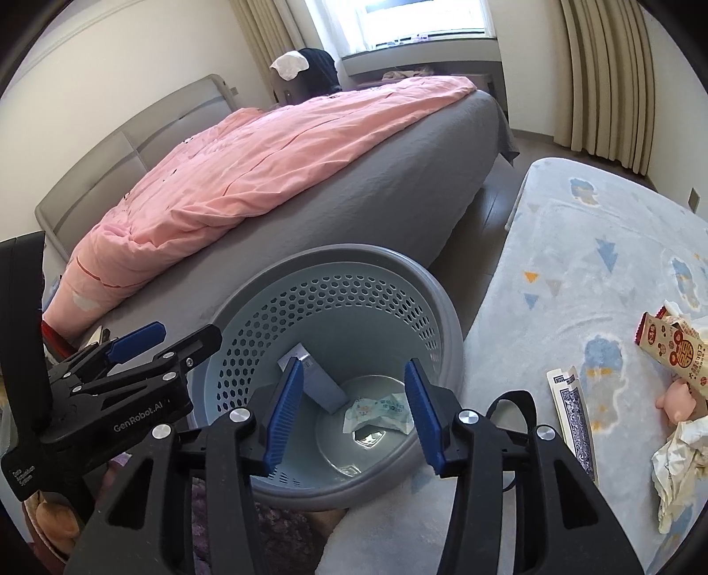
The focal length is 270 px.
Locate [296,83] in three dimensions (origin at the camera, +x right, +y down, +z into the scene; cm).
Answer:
(-40.0, -145.5, 140.8)

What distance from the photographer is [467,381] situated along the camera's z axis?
182 mm

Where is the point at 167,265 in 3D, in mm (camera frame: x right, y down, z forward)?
(-289, -47, 343)

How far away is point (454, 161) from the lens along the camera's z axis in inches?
22.62

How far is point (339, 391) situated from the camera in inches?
16.42

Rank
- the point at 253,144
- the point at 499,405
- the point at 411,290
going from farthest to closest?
the point at 253,144 > the point at 411,290 > the point at 499,405

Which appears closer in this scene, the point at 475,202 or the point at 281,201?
the point at 281,201

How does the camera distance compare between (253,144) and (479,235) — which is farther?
(479,235)

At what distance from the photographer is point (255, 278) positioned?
30.5 centimetres

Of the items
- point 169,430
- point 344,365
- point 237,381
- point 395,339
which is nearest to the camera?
point 169,430

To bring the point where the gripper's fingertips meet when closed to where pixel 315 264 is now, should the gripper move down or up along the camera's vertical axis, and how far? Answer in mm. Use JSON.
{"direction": "up", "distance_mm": 74}

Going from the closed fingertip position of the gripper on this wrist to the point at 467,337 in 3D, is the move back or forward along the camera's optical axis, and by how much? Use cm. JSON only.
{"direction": "forward", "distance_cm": 7.6}

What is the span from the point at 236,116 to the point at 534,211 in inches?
74.33

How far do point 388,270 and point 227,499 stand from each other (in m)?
0.251

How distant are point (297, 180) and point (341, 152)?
0.355ft

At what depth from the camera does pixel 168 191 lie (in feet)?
2.133

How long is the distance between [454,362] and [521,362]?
6.0 cm

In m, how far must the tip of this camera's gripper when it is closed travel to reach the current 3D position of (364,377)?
0.322

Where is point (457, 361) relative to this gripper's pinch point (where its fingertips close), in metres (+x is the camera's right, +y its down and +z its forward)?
(0.070, 0.009, 0.046)

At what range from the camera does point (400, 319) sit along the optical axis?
317mm

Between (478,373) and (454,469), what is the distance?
13.7cm

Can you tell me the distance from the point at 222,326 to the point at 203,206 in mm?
179

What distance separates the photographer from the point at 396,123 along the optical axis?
1.577 ft

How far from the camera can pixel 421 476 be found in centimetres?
14.7

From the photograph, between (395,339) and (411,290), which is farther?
(395,339)

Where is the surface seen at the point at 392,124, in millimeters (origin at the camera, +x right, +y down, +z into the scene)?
(77, -354, 475)

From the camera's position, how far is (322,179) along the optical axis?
402 millimetres
